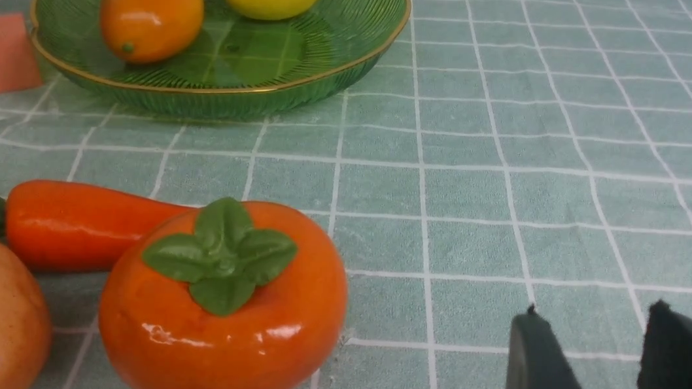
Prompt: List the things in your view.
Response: Persimmon, carrot, green glass plate, orange and yellow fruits, checked tablecloth, gripper fingertips

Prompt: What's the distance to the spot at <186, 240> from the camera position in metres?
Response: 0.212 m

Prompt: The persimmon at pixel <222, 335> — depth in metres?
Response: 0.191 m

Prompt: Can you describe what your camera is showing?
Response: Artificial-looking fruit and vegetables sit on and beside a green dish on a pale green checked cloth, with dark gripper tips at the lower right.

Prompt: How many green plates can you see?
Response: Just one

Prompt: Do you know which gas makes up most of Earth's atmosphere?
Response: Nitrogen

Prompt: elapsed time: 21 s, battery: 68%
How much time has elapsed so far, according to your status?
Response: 21 seconds have elapsed.

